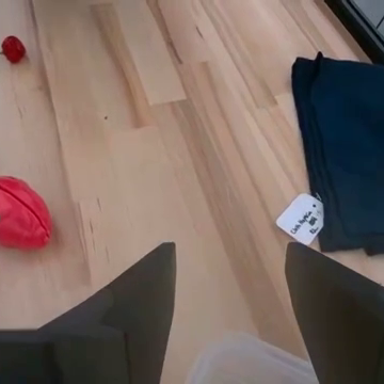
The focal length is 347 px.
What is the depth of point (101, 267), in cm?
27.4
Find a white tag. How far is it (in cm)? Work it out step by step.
Pixel: (300, 216)
Edge pixels: (289, 205), (321, 230)
Size in the image = √((321 - 289)² + (230 - 205)²) = 41 px
True size ≈ 3.6 cm
Depth = focal length · true size / size in the image = 347 · 3.6 / 41 = 30.5 cm
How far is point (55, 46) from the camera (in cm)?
38.4
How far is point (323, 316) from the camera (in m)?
0.081
